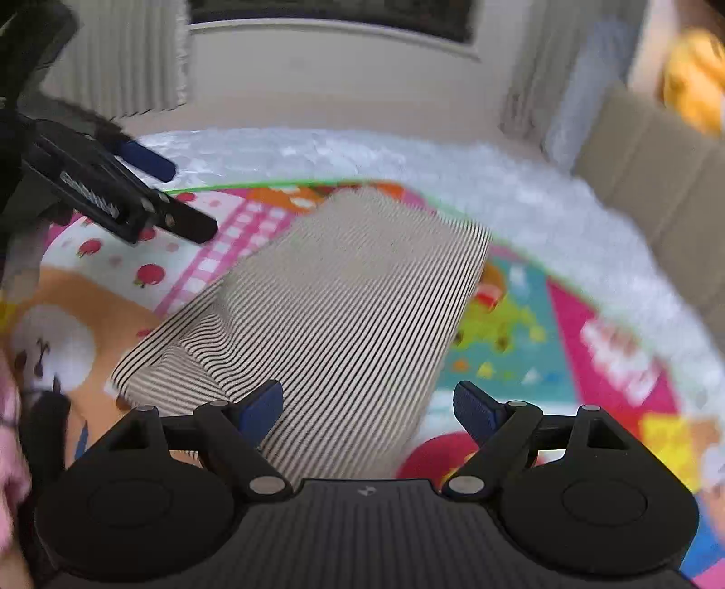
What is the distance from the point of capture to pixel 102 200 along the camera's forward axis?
10.8 centimetres

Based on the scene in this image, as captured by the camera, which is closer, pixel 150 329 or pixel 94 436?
pixel 94 436

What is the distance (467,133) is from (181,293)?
131.4 centimetres

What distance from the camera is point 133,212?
11.9 centimetres

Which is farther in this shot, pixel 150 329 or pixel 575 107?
pixel 575 107

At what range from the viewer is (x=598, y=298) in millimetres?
373

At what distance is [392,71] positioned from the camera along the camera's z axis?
48.15 inches

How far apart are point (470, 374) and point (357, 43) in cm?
144.3

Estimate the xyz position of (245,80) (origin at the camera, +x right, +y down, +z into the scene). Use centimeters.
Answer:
(-52.3, -96.8, 115.3)

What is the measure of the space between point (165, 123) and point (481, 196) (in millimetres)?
1109

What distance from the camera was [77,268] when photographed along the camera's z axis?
0.240m

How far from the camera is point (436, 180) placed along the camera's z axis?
51.8cm

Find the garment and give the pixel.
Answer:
[344,317]

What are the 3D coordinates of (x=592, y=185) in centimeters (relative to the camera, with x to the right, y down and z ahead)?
(58.8, -31.2, 70.2)

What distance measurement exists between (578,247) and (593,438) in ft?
1.631

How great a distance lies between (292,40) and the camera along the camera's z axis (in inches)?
41.85

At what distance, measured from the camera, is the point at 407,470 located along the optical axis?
200 mm

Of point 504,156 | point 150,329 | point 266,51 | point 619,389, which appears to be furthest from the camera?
point 266,51
